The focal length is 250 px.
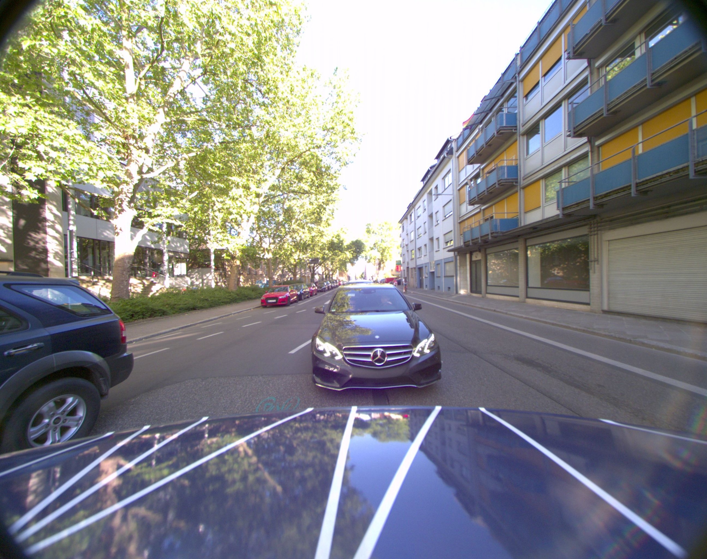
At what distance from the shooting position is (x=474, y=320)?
996 cm

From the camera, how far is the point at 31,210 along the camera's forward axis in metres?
12.8

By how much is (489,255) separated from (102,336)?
18.1m

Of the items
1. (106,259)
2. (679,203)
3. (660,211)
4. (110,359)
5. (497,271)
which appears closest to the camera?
(110,359)

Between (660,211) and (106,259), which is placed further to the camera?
(106,259)

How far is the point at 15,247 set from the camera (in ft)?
40.0

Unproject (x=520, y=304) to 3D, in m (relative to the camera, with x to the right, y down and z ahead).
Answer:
(8.84, 1.18, 13.23)

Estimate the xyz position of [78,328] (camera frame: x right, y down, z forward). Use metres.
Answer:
(-3.00, 0.50, 2.70)

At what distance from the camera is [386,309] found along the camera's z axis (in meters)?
5.30

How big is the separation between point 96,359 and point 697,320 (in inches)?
480

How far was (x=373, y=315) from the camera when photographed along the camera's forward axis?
17.4 feet

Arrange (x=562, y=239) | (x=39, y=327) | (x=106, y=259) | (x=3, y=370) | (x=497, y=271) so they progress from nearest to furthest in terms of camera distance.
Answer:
(x=3, y=370) → (x=39, y=327) → (x=562, y=239) → (x=497, y=271) → (x=106, y=259)

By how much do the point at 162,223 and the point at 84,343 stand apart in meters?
11.5

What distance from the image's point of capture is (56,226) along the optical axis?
13925mm

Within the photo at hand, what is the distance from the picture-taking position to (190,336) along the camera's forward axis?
8.51 metres

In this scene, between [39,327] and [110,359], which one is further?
[110,359]

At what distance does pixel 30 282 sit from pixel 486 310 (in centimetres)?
2319

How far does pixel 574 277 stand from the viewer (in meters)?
16.7

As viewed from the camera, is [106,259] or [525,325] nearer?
[525,325]

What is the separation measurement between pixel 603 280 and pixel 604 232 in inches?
66.1

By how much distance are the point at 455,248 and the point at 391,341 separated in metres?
20.4

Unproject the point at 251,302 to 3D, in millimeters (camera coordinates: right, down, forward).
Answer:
(-8374, 1587, 20124)

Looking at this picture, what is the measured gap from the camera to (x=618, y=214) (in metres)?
8.19
